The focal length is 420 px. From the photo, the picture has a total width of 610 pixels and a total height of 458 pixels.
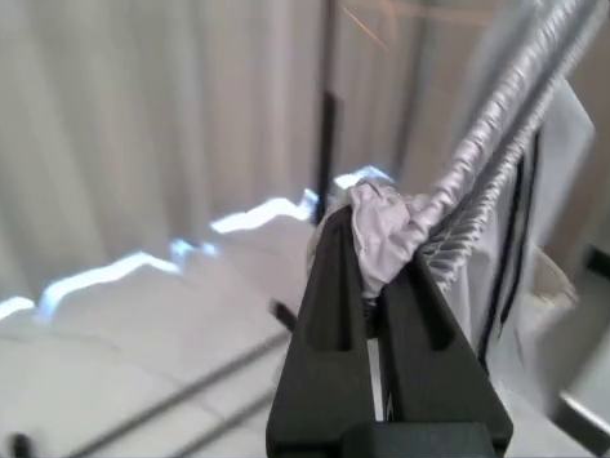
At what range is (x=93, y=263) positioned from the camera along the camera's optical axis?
53.23 inches

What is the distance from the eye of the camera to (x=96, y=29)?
106.5 centimetres

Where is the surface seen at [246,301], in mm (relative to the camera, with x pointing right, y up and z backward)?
(-182, -233, -1369)

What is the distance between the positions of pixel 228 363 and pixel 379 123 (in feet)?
4.24

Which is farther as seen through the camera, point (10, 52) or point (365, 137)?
point (365, 137)

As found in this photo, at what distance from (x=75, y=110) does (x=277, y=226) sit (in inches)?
32.33

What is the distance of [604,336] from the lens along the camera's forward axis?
4.234 ft

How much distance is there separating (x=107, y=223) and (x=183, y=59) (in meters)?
0.54

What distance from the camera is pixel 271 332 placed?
127.3 centimetres

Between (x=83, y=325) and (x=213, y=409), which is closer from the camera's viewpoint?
(x=213, y=409)

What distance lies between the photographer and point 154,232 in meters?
1.41

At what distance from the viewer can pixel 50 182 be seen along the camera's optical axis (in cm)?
116.7

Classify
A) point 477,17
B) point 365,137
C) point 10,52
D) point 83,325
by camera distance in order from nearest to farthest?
1. point 10,52
2. point 83,325
3. point 477,17
4. point 365,137

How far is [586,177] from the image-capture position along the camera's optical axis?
132.3 cm

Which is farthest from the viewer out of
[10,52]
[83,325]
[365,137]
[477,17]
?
[365,137]

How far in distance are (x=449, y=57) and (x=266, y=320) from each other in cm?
119.4

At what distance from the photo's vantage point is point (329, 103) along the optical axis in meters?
0.83

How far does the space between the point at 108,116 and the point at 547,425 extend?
142.5cm

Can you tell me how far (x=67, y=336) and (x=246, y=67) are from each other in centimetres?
97.6

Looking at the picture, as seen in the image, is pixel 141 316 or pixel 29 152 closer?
pixel 29 152

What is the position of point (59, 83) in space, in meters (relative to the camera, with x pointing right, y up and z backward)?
(-0.609, 0.364, -1.071)

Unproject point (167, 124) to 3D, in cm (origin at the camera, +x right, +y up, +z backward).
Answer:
(-41.2, 31.5, -129.0)

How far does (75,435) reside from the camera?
99.0cm
